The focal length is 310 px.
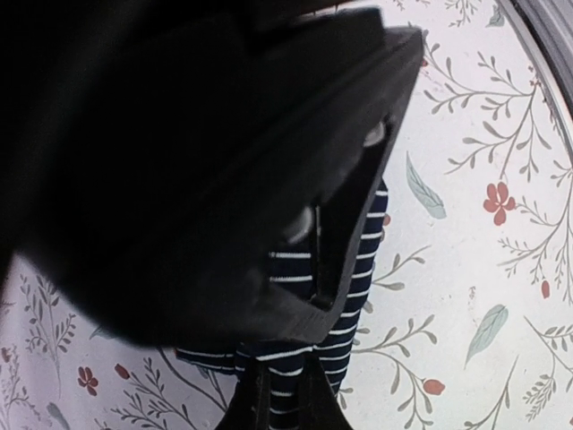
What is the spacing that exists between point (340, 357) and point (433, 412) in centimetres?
6.2

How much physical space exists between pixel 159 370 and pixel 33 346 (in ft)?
0.334

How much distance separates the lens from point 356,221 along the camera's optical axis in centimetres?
7.1

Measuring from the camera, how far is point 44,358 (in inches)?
5.22

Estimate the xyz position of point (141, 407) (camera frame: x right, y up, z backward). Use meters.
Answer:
(-0.072, -0.099, -0.120)

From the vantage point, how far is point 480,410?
0.098 meters

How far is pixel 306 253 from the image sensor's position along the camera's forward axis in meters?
0.075

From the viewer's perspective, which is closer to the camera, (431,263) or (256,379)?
(256,379)

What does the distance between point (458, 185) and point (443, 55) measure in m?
0.071

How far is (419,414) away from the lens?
0.103 metres

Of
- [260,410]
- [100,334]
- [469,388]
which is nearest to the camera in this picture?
[260,410]

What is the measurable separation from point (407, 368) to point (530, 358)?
6.4cm

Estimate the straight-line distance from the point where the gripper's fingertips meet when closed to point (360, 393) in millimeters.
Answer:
43

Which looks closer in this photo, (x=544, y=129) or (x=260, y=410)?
(x=260, y=410)

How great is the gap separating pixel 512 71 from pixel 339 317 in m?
0.158

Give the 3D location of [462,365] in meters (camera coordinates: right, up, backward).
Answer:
(0.077, -0.066, -0.105)

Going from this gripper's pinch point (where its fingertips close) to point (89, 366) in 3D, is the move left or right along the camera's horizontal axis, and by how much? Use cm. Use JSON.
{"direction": "left", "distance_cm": 10.6}

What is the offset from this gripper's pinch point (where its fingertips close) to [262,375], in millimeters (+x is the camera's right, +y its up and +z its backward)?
(-6, 6, 17)

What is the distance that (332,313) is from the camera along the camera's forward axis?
83 millimetres

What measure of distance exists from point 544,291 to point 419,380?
0.073m

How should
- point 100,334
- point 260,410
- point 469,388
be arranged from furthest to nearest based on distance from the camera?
point 100,334 > point 469,388 > point 260,410

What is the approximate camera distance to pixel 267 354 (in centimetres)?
7.8

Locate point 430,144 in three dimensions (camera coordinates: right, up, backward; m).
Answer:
(0.065, 0.029, -0.123)

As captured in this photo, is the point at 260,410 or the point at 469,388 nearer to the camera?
the point at 260,410

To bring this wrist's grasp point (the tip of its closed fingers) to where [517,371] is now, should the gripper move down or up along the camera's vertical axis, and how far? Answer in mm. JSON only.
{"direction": "down", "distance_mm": 22}

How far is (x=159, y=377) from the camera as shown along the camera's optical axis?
12.2cm

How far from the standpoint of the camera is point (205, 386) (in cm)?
11.9
